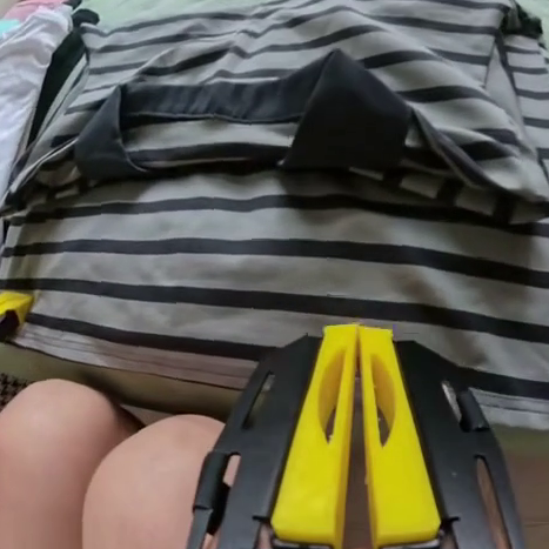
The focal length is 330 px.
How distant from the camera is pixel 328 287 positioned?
0.20 meters

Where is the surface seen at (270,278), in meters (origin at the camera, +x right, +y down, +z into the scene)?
(-0.002, 0.002, 0.208)

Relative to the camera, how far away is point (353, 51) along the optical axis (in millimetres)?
230

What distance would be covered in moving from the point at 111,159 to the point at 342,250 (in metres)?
0.21

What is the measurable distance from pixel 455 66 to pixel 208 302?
0.26 meters

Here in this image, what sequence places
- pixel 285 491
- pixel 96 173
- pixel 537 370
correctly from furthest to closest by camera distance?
pixel 96 173 → pixel 537 370 → pixel 285 491

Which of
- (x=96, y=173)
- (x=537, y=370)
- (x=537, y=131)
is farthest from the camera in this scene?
(x=96, y=173)

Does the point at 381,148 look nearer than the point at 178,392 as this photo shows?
Yes

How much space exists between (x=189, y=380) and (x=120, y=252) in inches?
4.49

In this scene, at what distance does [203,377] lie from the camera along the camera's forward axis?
224 millimetres

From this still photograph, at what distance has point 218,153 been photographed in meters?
0.24

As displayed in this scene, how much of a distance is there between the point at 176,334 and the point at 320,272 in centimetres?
10.9

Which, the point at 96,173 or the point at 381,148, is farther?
the point at 96,173

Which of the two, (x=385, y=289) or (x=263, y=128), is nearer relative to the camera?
(x=385, y=289)

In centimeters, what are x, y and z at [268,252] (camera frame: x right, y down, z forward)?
(-0.4, -1.4, 21.2)

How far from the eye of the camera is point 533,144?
0.19 metres

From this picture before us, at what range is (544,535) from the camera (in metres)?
0.38

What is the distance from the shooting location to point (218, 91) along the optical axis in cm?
25.1

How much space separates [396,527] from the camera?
47 mm

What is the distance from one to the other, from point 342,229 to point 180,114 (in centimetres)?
17.0

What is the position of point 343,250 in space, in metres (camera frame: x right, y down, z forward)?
(0.041, -0.015, 0.196)

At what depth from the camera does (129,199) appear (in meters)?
0.27

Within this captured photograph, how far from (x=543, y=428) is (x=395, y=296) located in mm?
125
